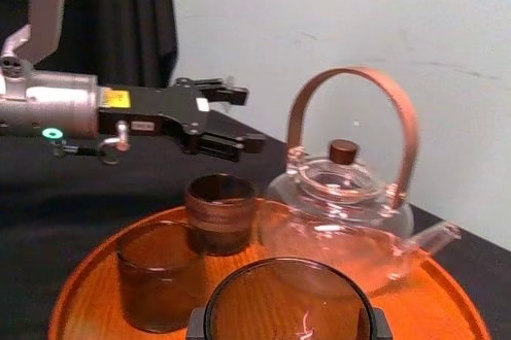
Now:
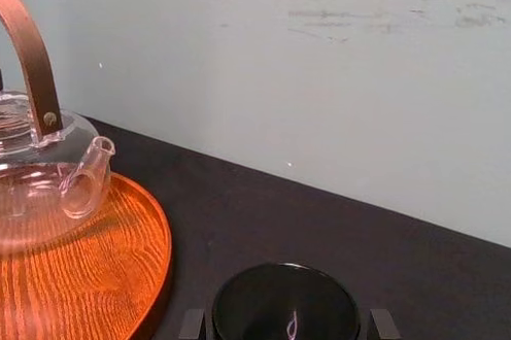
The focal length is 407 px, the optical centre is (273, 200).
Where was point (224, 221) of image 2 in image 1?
[499, 303]
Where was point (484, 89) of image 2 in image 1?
out of view
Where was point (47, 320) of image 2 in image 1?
out of view
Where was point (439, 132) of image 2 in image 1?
out of view
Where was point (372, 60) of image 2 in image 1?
out of view
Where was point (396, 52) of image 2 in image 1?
out of view
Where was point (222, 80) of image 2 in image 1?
[494, 163]
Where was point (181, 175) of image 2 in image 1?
hidden
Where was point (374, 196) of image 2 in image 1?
out of view
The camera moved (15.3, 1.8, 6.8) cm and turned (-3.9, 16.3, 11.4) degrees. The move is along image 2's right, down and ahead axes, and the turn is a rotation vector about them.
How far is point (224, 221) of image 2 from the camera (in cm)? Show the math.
Match in image 1: (499, 303)
Lens distortion: small
With the camera's turn undone = (499, 303) rotated by (3.9, -16.3, -11.4) degrees = (375, 234)
Shift in x = 375 − 224 = 151 px
Pixels from centre = 375 − 273 = 102 px
Depth = (focal length × move right − pixels from centre × move ahead) ÷ shift = (407 × 15.3 − 102 × 6.8) ÷ 151 = (6227.1 − 693.6) ÷ 151 = 5533.5 ÷ 151 = 36.6 cm
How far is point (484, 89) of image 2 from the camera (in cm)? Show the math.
Match in image 1: out of view, so can't triangulate
Depth ≈ 31.0 cm
